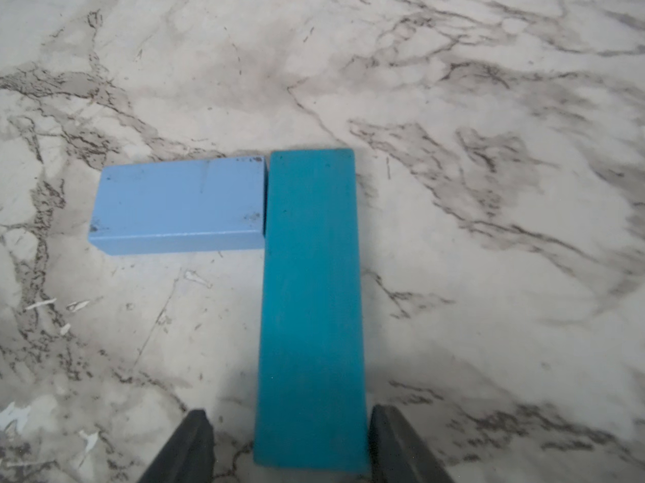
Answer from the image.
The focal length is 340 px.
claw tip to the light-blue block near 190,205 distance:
3 inches
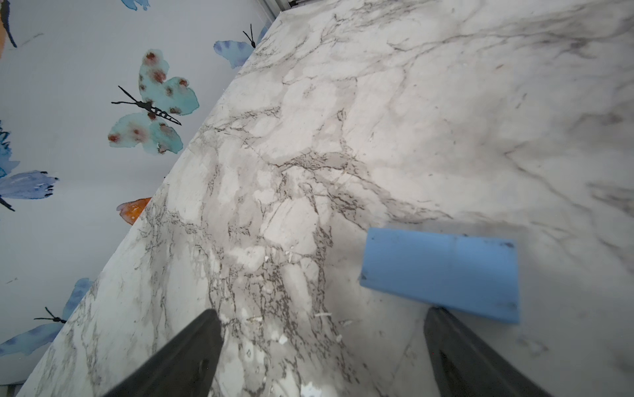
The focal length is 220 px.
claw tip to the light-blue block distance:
2 inches
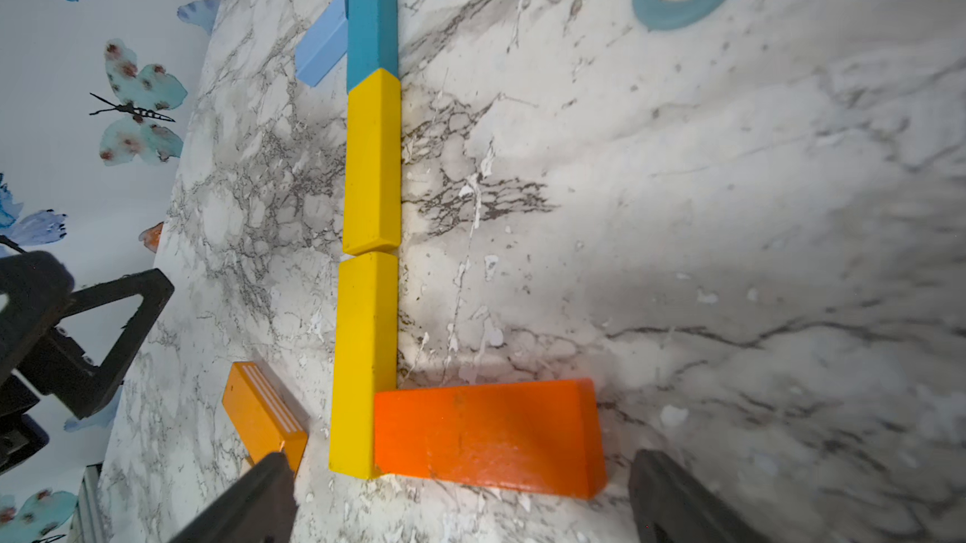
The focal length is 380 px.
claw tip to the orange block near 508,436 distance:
1 inch
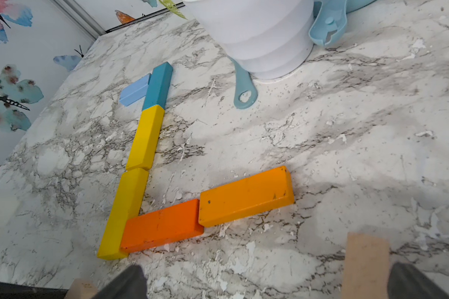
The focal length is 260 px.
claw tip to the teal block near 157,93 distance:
13 inches
